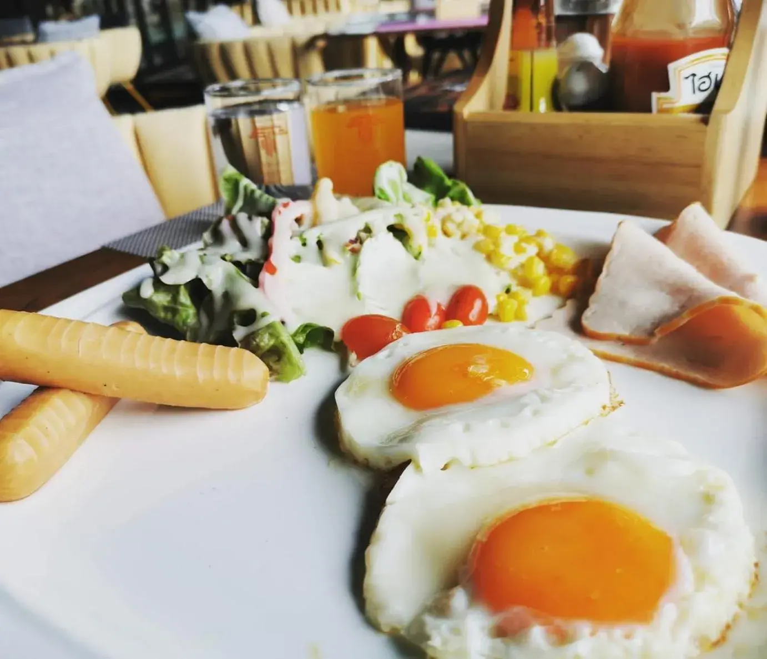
How far does the fried egg at <469, 397> lie from the point of view of this shot? I need it in m. No need to be exact. The fried egg at <469, 397> sits 0.36 m from the camera.
Could you figure out which of pixel <86, 553> and the cherry tomato at <371, 334> is farther away? Comparing pixel <86, 553> with the cherry tomato at <371, 334>, the object at greater depth is the cherry tomato at <371, 334>.
Tell me the distance from the camera to pixel <449, 481>. I need it in m. No need to be exact. The camera sees pixel <449, 481> at a depth of 0.33 m.
How far are the cherry tomato at <371, 334> and the fried egg at <469, 397> from each other? I need it in m. No need to be exact. The distance from the cherry tomato at <371, 334> to the fried egg at <469, 397> is 0.06 m.
